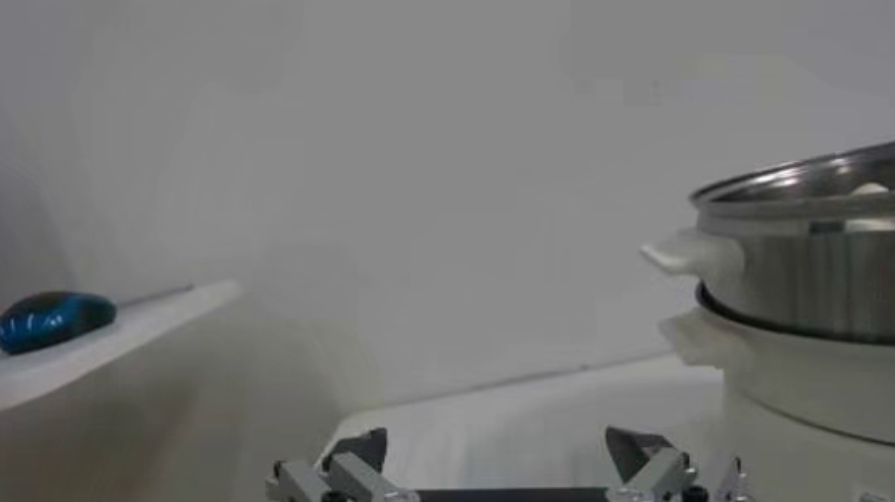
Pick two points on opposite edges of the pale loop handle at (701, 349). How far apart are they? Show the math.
Actual size ≈ 3.2 cm
Endpoints: (691, 365), (718, 325)
Size in pixels = sqrt((718 - 691)^2 + (365 - 325)^2) = 48 px
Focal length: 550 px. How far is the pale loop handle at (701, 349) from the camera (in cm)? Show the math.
Depth = focal length * actual size / size in pixels = 550 * 3.2 / 48 = 36.7 cm
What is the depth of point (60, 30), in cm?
62.8
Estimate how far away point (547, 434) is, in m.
0.556
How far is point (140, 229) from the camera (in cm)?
68.3
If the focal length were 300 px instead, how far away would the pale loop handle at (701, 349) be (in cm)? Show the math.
Depth = focal length * actual size / size in pixels = 300 * 3.2 / 48 = 20.0 cm
